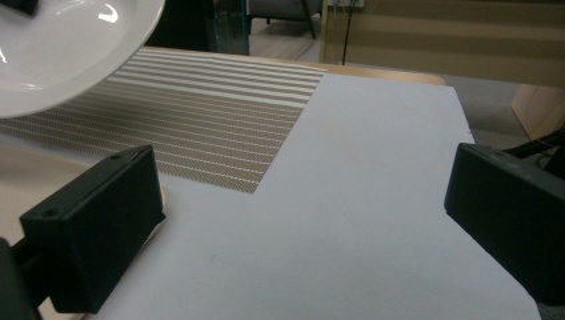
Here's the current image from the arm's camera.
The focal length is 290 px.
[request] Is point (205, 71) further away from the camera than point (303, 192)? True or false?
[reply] True.
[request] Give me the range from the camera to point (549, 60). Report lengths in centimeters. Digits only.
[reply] 125.6
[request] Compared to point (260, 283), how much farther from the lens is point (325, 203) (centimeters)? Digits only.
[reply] 5.1
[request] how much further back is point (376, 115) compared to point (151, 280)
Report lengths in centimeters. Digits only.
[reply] 15.7
